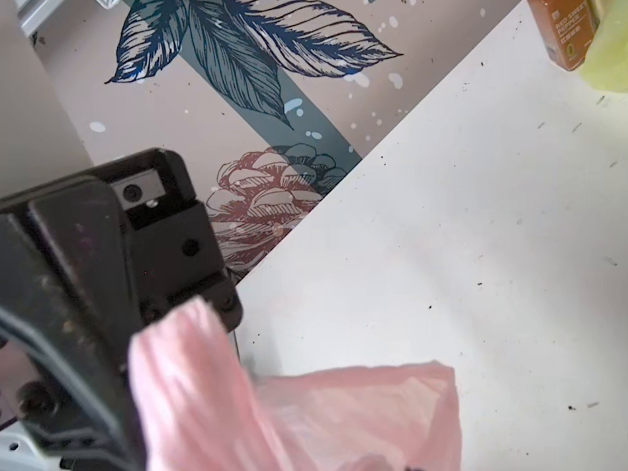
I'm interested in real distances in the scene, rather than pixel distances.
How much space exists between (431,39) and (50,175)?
60.8 centimetres

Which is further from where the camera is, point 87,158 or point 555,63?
point 555,63

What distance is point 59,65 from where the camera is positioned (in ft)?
1.869

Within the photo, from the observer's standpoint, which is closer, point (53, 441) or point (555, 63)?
point (53, 441)

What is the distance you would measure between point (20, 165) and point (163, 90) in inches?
19.15

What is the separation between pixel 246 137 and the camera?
65.9 centimetres

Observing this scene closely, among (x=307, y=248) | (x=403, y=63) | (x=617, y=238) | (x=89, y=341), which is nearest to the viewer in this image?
(x=89, y=341)

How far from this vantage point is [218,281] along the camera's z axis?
0.185 meters

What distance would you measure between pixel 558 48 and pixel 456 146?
14.5 cm

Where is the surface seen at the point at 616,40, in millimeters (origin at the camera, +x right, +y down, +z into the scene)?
(247, -150, 327)

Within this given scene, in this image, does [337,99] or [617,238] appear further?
[337,99]

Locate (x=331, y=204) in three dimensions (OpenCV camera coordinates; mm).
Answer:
(30, -42, 630)

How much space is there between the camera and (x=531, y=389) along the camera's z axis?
12.39 inches

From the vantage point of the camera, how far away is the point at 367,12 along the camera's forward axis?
611 millimetres

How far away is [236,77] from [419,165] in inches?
10.54

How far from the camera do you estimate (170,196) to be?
0.182 meters

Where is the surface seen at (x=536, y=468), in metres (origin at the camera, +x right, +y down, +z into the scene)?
(0.155, 0.151, 0.287)

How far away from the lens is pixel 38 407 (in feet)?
0.480

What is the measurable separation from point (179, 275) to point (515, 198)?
0.348m

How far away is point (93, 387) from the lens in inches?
4.26

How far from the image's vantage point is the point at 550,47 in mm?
450

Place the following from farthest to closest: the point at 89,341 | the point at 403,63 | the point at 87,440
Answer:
the point at 403,63 → the point at 87,440 → the point at 89,341

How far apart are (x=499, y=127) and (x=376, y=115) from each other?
241 millimetres
